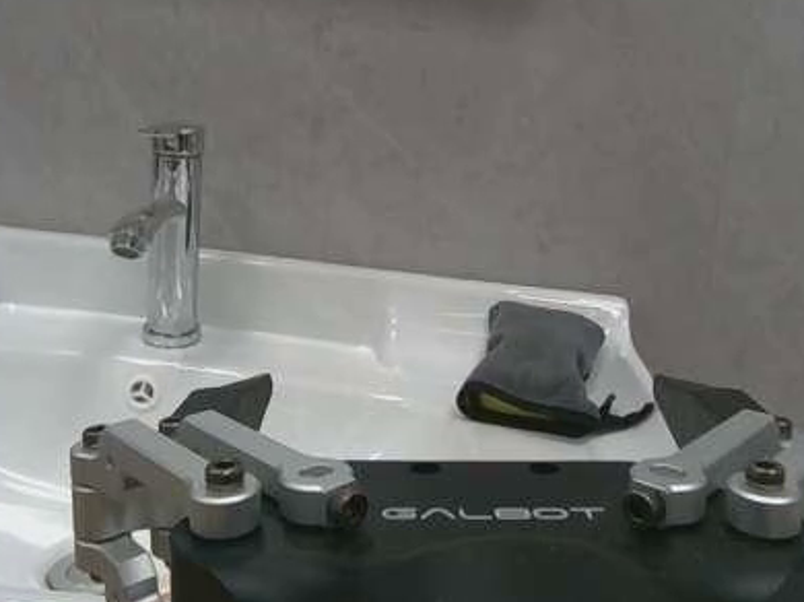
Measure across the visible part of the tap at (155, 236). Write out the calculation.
True span ≈ 19.1 cm
Endpoints: (153, 345), (158, 126)
Span in the image = √((158 − 153)² + (345 − 126)²) = 219 px
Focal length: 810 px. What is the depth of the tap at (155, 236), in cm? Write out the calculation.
Depth = focal length × true span ÷ span in the image = 810 × 19.1 ÷ 219 = 70.6 cm
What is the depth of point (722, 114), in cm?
73.2
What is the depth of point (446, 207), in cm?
75.0
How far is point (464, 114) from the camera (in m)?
0.737
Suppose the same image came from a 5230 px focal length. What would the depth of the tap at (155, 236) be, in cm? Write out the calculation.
Depth = focal length × true span ÷ span in the image = 5230 × 19.1 ÷ 219 = 456.1 cm
